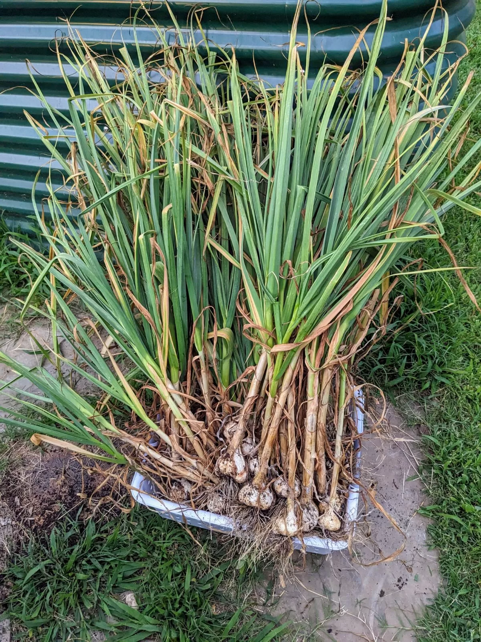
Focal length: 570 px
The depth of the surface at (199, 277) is 98.9 centimeters.
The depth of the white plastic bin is 99.1 centimeters.
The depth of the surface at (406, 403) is 134.4 centimeters.
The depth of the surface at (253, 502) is 96.1 centimeters.
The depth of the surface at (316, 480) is 98.0 centimeters.
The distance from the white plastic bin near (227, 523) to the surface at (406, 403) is 56.9 centimeters.
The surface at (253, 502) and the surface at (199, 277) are 39.7 centimeters apart.
